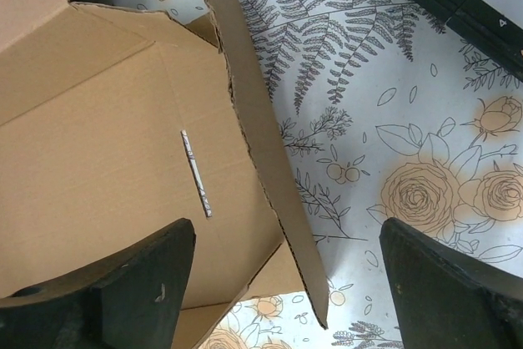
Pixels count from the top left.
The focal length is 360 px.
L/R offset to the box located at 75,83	left: 15.1 centimeters
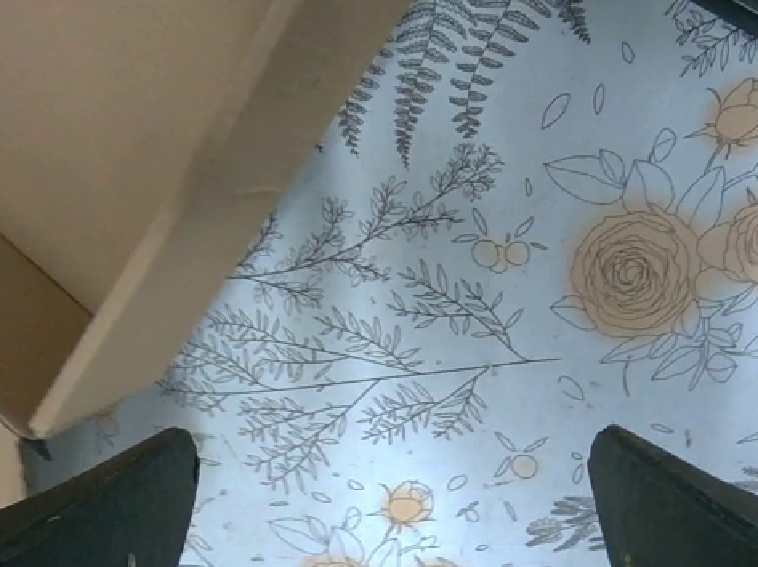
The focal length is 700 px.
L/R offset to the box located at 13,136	left: 13.5 centimeters
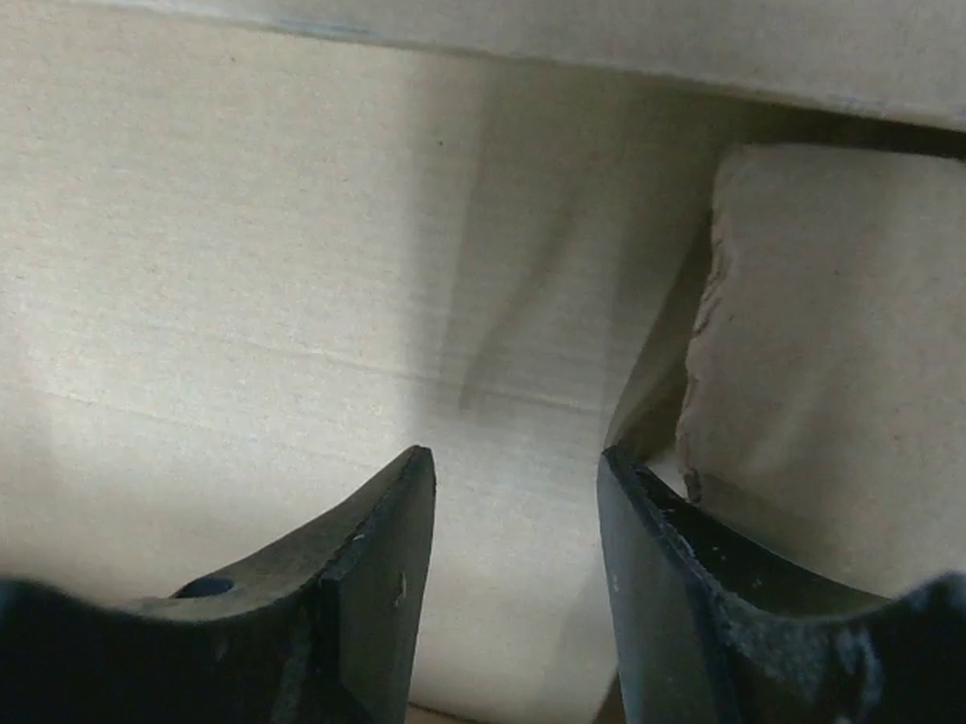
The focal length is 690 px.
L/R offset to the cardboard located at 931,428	right: 7.3 centimeters
